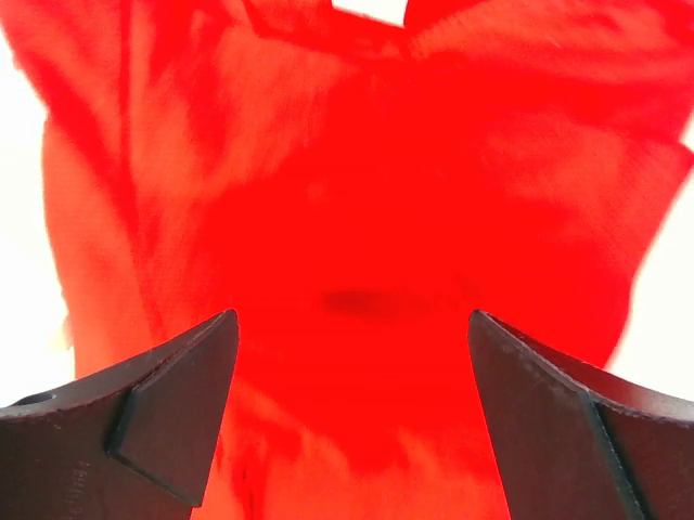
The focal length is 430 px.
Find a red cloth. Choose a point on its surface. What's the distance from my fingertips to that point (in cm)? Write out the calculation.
Where the fingertips would meet: pixel (351, 318), depth ~ 14.9 cm
Red cloth: pixel (352, 181), depth ~ 17.6 cm
Forward = object depth - fingertip depth = 17.6 - 14.9 = 2.7 cm
Right of the fingertips ~ 0.0 cm
Down from the fingertips ~ -5.3 cm
Distance = sqrt(forward**2 + right**2 + down**2) = sqrt(2.7**2 + 0.0**2 + (-5.3)**2) = 5.9 cm
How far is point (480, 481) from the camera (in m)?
0.206
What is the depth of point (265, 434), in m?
0.218
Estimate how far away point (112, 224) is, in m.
0.196
